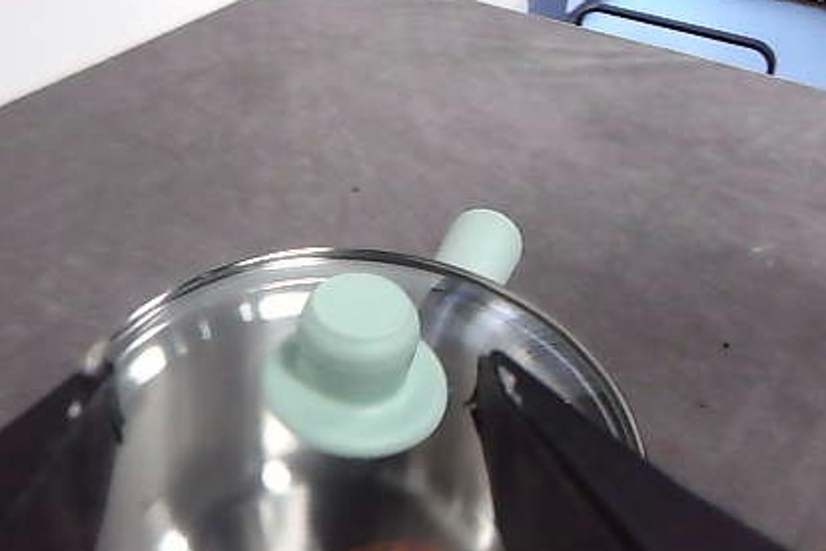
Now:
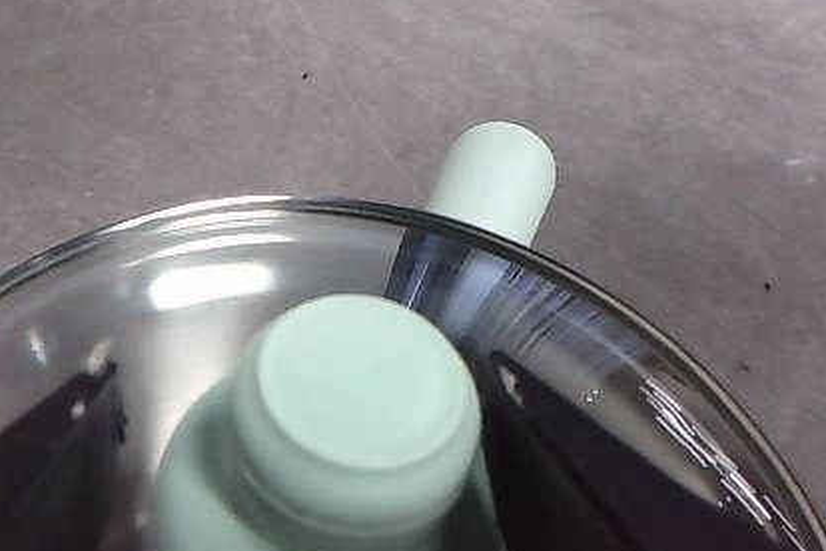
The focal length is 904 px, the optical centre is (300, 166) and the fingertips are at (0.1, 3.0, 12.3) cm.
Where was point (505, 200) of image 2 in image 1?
[485, 262]
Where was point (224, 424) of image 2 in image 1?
[297, 346]
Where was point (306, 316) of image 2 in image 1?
[337, 280]
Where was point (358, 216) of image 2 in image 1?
[379, 261]
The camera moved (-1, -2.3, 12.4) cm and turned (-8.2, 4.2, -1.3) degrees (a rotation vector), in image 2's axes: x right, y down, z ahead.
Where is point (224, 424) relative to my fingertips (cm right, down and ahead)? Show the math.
Match in image 1: (297, 346)
Lens distortion: small
Corrected for the turn = (297, 346) rotated by (8.2, -4.2, 1.3) degrees = (229, 214)
Disparity in y = 214 - 424 = -210 px
Pixels from centre = 214 - 166 = 48 px
Depth = (focal length × move down - pixels from centre × move ahead) / disparity = (904 × (-2.3) - 48 × 12.4) / (-210) = (-2079.2 - 595.2) / (-210) = -2674.4 / (-210) = 12.7 cm
Right of the camera = (x - centre x) × depth / focal length = (224 - 300) × 12.7 / 904 = -1.1 cm
Down from the camera = (y - centre y) × depth / focal length = (424 - 166) × 12.7 / 904 = 3.6 cm
Offset = (right, down, depth) - fingertips = (-1.1, 3.6, 12.7) - (0.1, 3.0, 12.3) = (-1.2, 0.6, 0.4) cm
Between the fingers? yes
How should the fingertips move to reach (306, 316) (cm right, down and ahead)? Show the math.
Match in image 1: (337, 280)
Lens distortion: small
Corrected for the turn = (337, 280) rotated by (8.2, -4.2, 1.3) degrees = (269, 150)
Disparity in y = 150 - 316 = -166 px
Pixels from centre = 150 - 166 = -16 px
Depth = (focal length × move down - pixels from centre × move ahead) / disparity = (904 × (-2.3) - (-16) × 12.4) / (-166) = (-2079.2 - (-198.4)) / (-166) = -1880.8 / (-166) = 11.3 cm
Right of the camera = (x - centre x) × depth / focal length = (306 - 300) × 11.3 / 904 = 0.1 cm
Down from the camera = (y - centre y) × depth / focal length = (316 - 166) × 11.3 / 904 = 1.9 cm
Offset = (right, down, depth) - fingertips = (0.1, 1.9, 11.3) - (0.1, 3.0, 12.3) = (0.0, -1.1, -1.0) cm
Between the fingers? maybe
